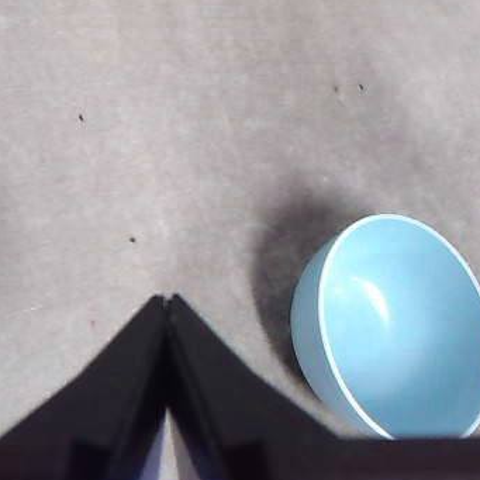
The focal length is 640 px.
Work out how far the gripper fingertips are from the bowl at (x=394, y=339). Use inches. Answer in a sentence.

The bowl is located 12.1 inches from the end effector's fingertips.

